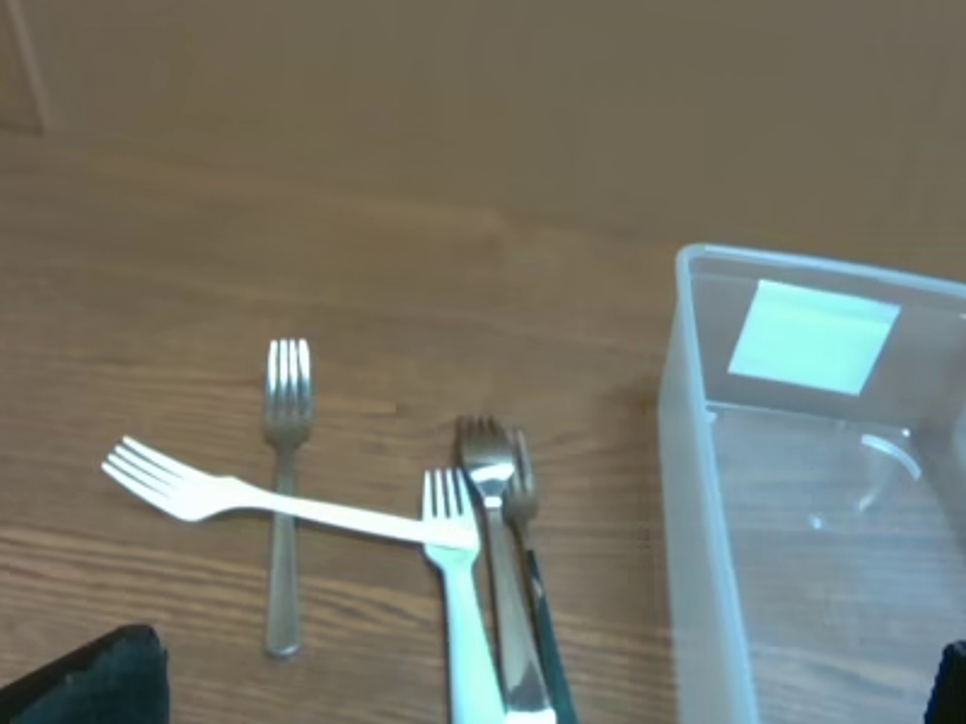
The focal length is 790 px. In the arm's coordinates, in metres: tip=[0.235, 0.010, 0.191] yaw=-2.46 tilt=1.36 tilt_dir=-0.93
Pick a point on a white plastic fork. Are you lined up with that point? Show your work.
White plastic fork: at (194, 495)
Where the gripper would land, going straight down: below the image
Offset right in the image ≈ -0.135 m
Offset up in the image ≈ 0.200 m
Image right, in the arm's axes = (cos(yaw), sin(yaw)) = (cos(-2.46), sin(-2.46)) = (-0.777, -0.630)
Image up, in the arm's axes = (-sin(yaw), cos(yaw)) = (0.630, -0.777)
Move = offset right × image right + offset up × image up = -0.135 × (-0.777, -0.630) + 0.200 × (0.630, -0.777) = (0.231, -0.070) m
New position = tip + move = (0.235, 0.010) + (0.231, -0.070) = (0.466, -0.060) m
Length of the move = √(0.231² + (-0.070)²) = 0.241 m
Lined up (within 0.02 m)? 0.241 ≥ 0.02, so no
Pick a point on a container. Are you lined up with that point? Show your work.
Container: at (918, 508)
Where the gripper would land, going straight down: below the image
Offset right in the image ≈ 0.238 m
Offset up in the image ≈ 0.246 m
Image right, in the arm's axes = (cos(yaw), sin(yaw)) = (cos(-2.46), sin(-2.46)) = (-0.777, -0.630)
Image up, in the arm's axes = (-sin(yaw), cos(yaw)) = (0.630, -0.777)
Move = offset right × image right + offset up × image up = 0.238 × (-0.777, -0.630) + 0.246 × (0.630, -0.777) = (-0.030, -0.341) m
New position = tip + move = (0.235, 0.010) + (-0.030, -0.341) = (0.205, -0.331) m
Length of the move = √((-0.030)² + (-0.341)²) = 0.342 m
Lined up (within 0.02 m)? 0.342 ≥ 0.02, so no
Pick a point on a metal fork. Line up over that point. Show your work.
Metal fork: at (484, 438)
Where the gripper would land, going straight down: below the image
Offset right in the image ≈ -0.005 m
Offset up in the image ≈ 0.256 m
Image right, in the arm's axes = (cos(yaw), sin(yaw)) = (cos(-2.46), sin(-2.46)) = (-0.777, -0.630)
Image up, in the arm's axes = (-sin(yaw), cos(yaw)) = (0.630, -0.777)
Move = offset right × image right + offset up × image up = -0.005 × (-0.777, -0.630) + 0.256 × (0.630, -0.777) = (0.165, -0.196) m
New position = tip + move = (0.235, 0.010) + (0.165, -0.196) = (0.400, -0.186) m
Length of the move = √(0.165² + (-0.196)²) = 0.256 m
Lined up to begin with (within 0.02 m)? 0.256 ≥ 0.02, so no
